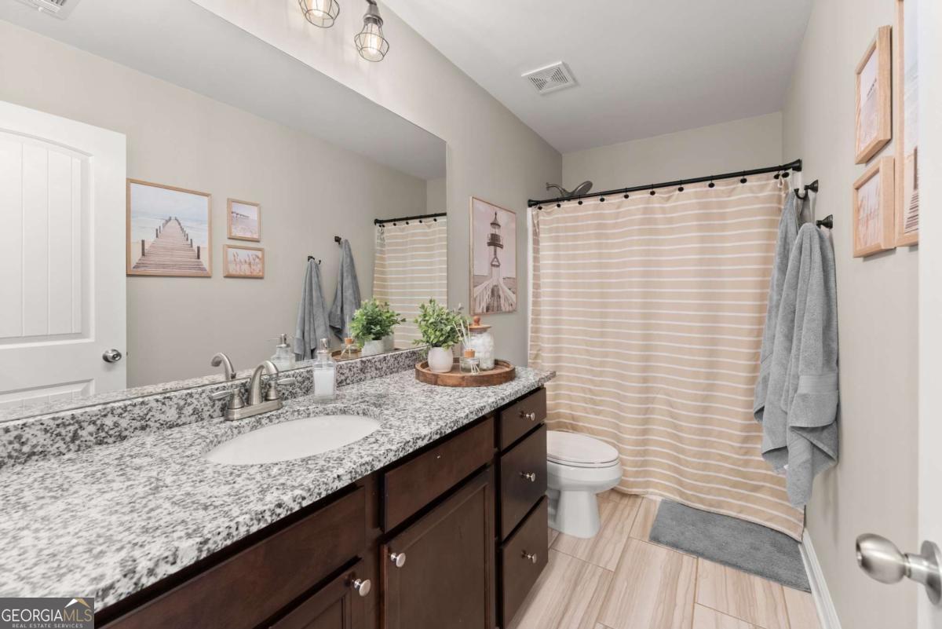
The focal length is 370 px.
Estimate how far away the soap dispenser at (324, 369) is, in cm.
124.0
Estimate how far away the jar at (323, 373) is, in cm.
124.0
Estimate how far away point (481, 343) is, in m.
1.664
